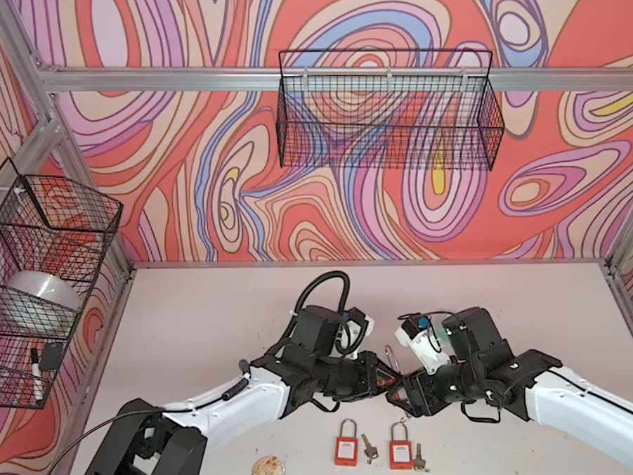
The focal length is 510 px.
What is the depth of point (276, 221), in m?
1.19
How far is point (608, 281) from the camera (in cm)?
123.8
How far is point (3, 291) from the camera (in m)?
0.70
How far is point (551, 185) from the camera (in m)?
1.14
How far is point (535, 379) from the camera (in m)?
0.61
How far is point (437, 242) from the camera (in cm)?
124.6
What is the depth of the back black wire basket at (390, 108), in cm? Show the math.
Real size ≈ 23.8 cm
Edges: (390, 48), (390, 169)
Size in pixels = 169 − 48 = 121 px
Depth = focal length × real size / size in pixels = 510 × 23.8 / 121 = 100.3 cm
